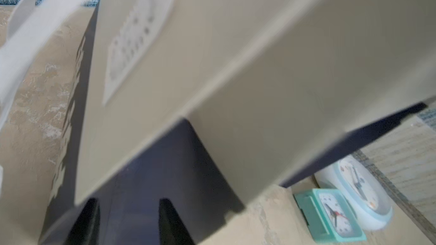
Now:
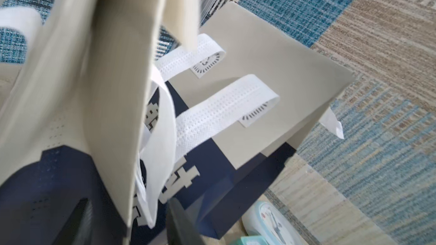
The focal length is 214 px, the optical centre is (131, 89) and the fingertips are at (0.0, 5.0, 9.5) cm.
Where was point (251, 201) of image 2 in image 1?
[337, 158]
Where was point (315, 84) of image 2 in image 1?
out of view
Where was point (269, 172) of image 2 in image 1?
[372, 129]
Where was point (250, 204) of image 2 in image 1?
[337, 159]
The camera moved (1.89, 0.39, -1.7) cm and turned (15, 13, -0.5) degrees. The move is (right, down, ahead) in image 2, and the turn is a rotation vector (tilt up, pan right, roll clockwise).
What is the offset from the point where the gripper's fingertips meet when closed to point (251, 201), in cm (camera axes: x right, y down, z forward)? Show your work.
In image 1: (337, 158)
Lens distortion: small
Corrected for the turn = (337, 158) rotated by (-15, -13, 0.5) degrees = (275, 210)
Disparity in x = 275 − 251 = 24 px
Pixels from centre = 275 − 131 = 144 px
Depth = (focal length × move right − pixels from centre × move ahead) ÷ disparity = (214 × 1.89 − 144 × (-1.7)) ÷ 24 = (404.46 − (-244.8)) ÷ 24 = 649.26 ÷ 24 = 27.1 cm
Right of the camera ≈ 15.3 cm
Down from the camera ≈ 13.3 cm
From the fingertips = (right, down, depth) − fingertips = (15.3, 13.3, 27.1) − (0.0, 5.0, 9.5) = (15.3, 8.3, 17.6) cm
If I closed now, would that point be between the fingertips? no
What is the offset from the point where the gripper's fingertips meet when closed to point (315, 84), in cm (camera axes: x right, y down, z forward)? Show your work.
In image 1: out of view, so can't triangulate
Depth by eye ≈ 15.9 cm
Right of the camera = (x − centre x) × depth ÷ focal length = (315 − 131) × 15.9 ÷ 214 = 13.7 cm
Down from the camera = (y − centre y) × depth ÷ focal length = (84 − 89) × 15.9 ÷ 214 = -0.4 cm
From the fingertips = (right, down, depth) − fingertips = (13.7, -0.4, 15.9) − (0.0, 5.0, 9.5) = (13.7, -5.4, 6.4) cm
If I closed now, would that point be between the fingertips? no
